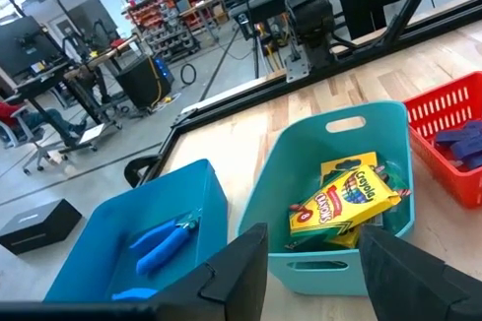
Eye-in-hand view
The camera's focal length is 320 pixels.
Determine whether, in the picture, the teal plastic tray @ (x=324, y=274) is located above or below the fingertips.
below
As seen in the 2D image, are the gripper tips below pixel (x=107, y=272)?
no
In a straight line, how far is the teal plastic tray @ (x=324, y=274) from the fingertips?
roughly 0.132 m
